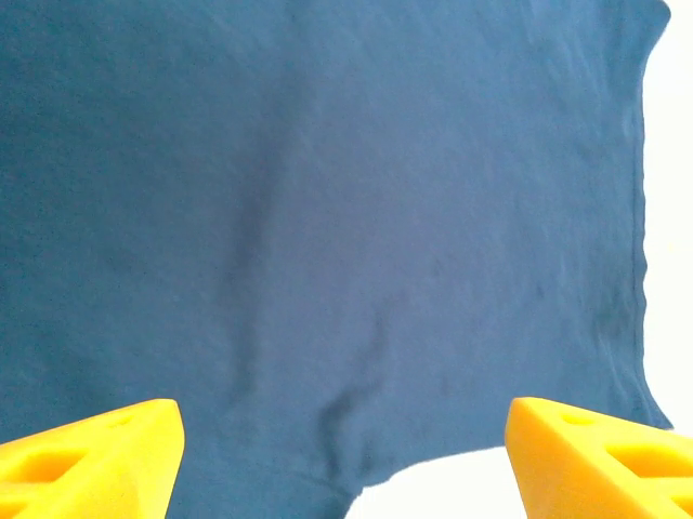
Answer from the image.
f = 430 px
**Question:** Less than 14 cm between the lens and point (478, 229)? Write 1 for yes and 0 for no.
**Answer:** 0

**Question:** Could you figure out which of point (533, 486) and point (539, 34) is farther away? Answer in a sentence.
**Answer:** Comparing point (539, 34) and point (533, 486), the more distant object is point (539, 34).

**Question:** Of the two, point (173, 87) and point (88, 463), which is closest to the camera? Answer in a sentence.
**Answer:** Of point (88, 463) and point (173, 87), the one nearer the lens is point (88, 463).

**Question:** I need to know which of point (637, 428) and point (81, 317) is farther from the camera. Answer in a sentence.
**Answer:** Comparing point (637, 428) with point (81, 317), the object at greater depth is point (81, 317).

